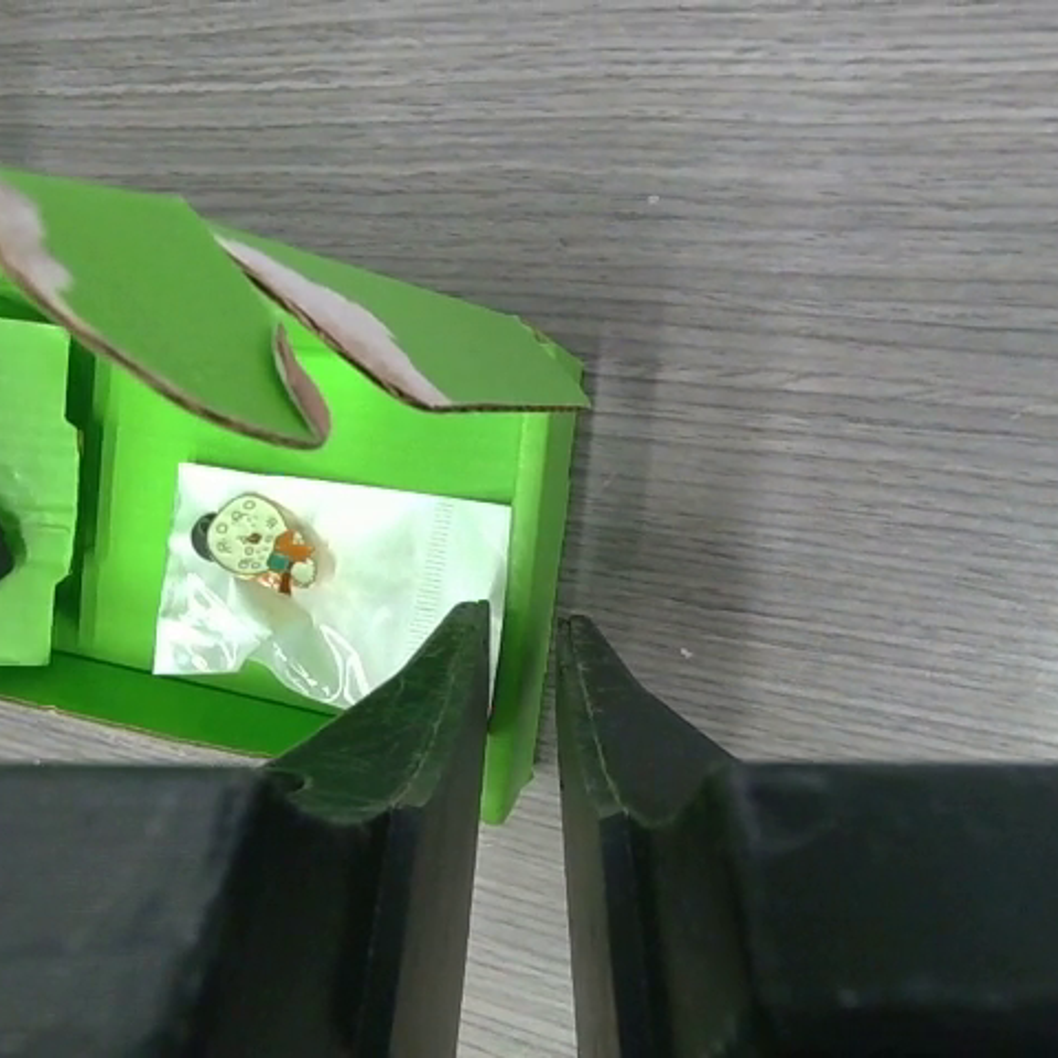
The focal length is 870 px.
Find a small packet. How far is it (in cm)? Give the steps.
Position in the image: (318, 583)
Edges: (319, 699), (347, 483)
Span in the image = √((347 − 319)² + (699 − 483)²) = 218 px
Physical span ≈ 4.4 cm
Distance = focal length × physical span / span in the image = 870 × 4.4 / 218 = 17.6 cm
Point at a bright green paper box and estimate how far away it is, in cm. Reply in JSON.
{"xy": [131, 340], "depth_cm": 8.1}
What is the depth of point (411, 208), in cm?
16.9
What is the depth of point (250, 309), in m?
0.092
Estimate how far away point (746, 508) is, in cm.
15.2
